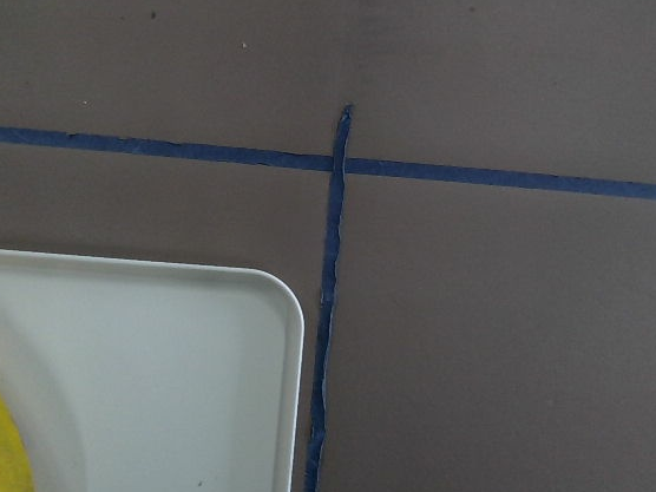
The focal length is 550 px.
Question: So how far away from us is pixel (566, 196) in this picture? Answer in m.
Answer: about 0.351 meters

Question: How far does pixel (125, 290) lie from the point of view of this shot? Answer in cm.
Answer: about 32.7 centimeters

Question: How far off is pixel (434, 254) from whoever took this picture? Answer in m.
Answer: about 0.342 meters

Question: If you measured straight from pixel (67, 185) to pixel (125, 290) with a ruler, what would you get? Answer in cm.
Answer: about 7.4 centimeters

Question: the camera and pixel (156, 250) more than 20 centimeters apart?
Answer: yes

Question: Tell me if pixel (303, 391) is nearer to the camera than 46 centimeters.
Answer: yes

